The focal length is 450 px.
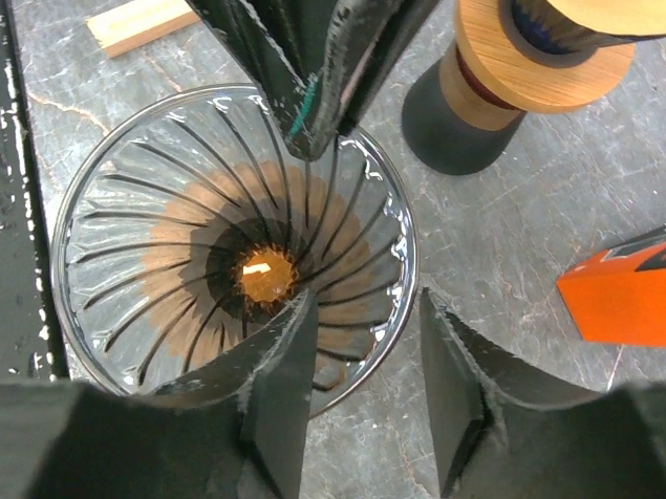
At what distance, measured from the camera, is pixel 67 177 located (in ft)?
1.10

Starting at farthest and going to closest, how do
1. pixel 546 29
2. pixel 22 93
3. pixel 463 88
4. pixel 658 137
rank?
pixel 658 137 → pixel 22 93 → pixel 463 88 → pixel 546 29

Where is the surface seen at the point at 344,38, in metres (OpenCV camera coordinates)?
(0.003, -0.043, 0.093)

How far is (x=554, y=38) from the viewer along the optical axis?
20.3 cm

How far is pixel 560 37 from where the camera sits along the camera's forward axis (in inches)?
7.67

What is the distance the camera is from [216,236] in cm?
17.5

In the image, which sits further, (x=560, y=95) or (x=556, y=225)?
(x=556, y=225)

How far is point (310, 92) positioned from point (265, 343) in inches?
2.70

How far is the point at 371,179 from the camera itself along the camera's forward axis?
0.16m

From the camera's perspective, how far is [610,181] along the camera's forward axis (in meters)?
0.37

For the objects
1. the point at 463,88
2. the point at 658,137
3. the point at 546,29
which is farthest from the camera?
the point at 658,137

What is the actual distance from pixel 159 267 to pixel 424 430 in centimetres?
24.9

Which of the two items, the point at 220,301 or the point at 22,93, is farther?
the point at 22,93

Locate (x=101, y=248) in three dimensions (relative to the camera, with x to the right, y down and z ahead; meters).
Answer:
(-0.072, 0.000, 0.147)

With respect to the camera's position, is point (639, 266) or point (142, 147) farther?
point (639, 266)

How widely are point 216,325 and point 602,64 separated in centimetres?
22.6

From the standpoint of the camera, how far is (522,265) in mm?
355

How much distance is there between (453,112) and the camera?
0.29m

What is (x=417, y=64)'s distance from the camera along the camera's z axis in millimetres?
371

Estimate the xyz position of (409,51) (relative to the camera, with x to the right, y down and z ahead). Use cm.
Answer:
(6.4, -16.5, 37.2)

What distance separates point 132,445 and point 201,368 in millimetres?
48

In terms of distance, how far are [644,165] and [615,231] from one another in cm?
7.0

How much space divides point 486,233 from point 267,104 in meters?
0.26
